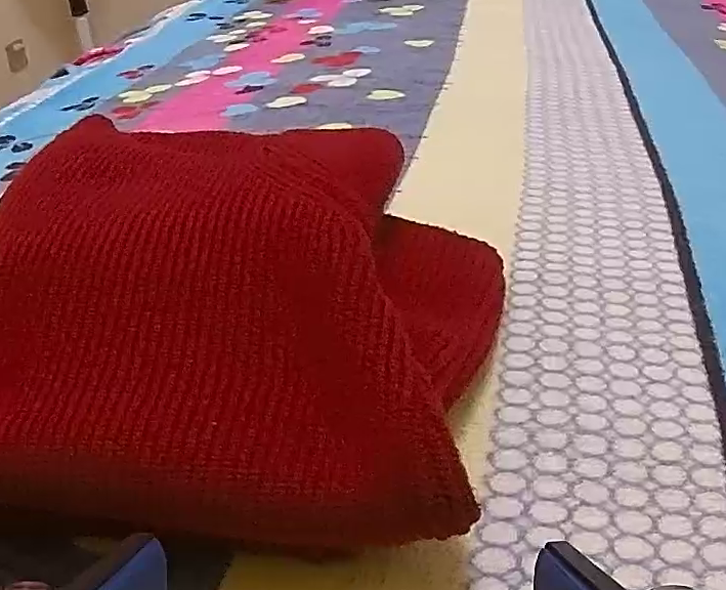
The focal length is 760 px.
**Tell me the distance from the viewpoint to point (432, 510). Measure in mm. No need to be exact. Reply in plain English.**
From the viewpoint of this photo, point (432, 510) is 239 mm away.

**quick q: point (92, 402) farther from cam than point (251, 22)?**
No.

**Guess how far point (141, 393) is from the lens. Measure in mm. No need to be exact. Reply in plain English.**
Relative to the camera, point (141, 393) sits at a depth of 286 mm.

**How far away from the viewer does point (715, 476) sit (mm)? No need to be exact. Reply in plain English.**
In this image, the depth of point (715, 476) is roughly 296 mm.

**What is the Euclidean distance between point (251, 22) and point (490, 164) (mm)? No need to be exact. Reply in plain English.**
The estimated distance from point (490, 164) to point (251, 22) is 754 mm.

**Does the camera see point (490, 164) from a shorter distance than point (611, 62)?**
Yes.

